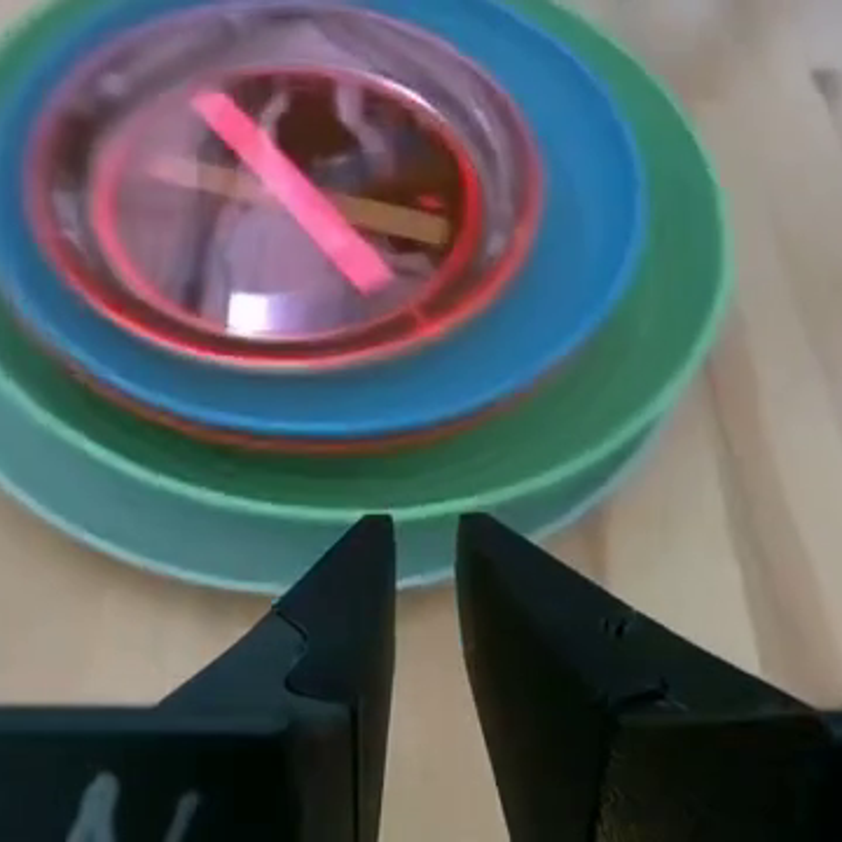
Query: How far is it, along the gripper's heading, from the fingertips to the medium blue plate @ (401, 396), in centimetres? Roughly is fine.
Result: 9 cm forward.
